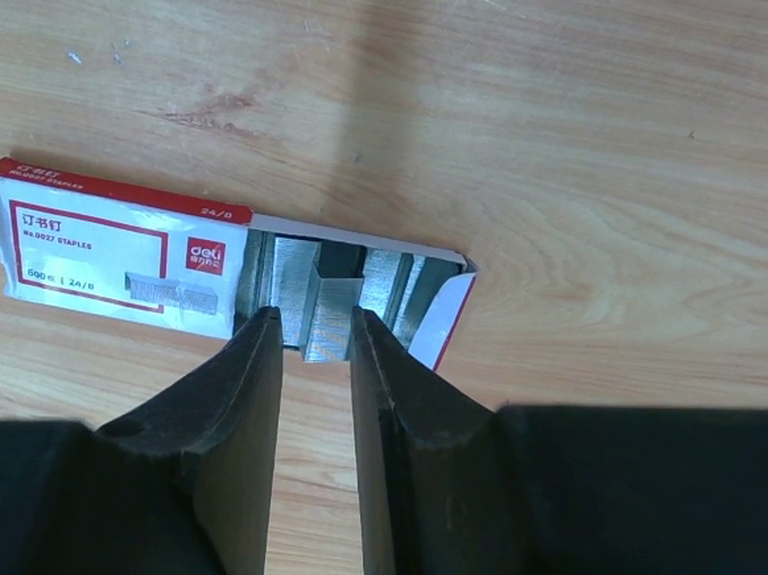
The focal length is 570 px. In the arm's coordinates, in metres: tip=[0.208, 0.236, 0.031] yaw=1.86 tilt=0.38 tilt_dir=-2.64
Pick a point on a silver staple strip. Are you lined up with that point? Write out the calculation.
Silver staple strip: at (334, 298)
Where the gripper would land: (297, 301)
Error right in the picture ≈ 0.010 m
Error up in the picture ≈ 0.002 m
Picture right, in the arm's axes = (cos(yaw), sin(yaw)) = (cos(1.86), sin(1.86)) = (-0.285, 0.958)
Picture up, in the arm's axes = (-sin(yaw), cos(yaw)) = (-0.958, -0.285)
Move = error right × picture right + error up × picture up = 0.010 × (-0.285, 0.958) + 0.002 × (-0.958, -0.285) = (-0.005, 0.009) m
Target = tip + move = (0.208, 0.236) + (-0.005, 0.009) = (0.203, 0.245) m
Distance to move = √((-0.005)² + 0.009²) = 0.010 m
Lined up (within 0.02 m)? 0.010 < 0.02, so yes
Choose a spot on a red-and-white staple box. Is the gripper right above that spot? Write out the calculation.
Red-and-white staple box: at (115, 251)
Where the gripper would land: (297, 301)
Error right in the picture ≈ -0.048 m
Error up in the picture ≈ 0.016 m
Picture right, in the arm's axes = (cos(yaw), sin(yaw)) = (cos(1.86), sin(1.86)) = (-0.285, 0.958)
Picture up, in the arm's axes = (-sin(yaw), cos(yaw)) = (-0.958, -0.285)
Move = error right × picture right + error up × picture up = -0.048 × (-0.285, 0.958) + 0.016 × (-0.958, -0.285) = (-0.002, -0.051) m
Target = tip + move = (0.208, 0.236) + (-0.002, -0.051) = (0.206, 0.185) m
Distance to move = √((-0.002)² + (-0.051)²) = 0.051 m
Lined up (within 0.02 m)? 0.051 ≥ 0.02, so no
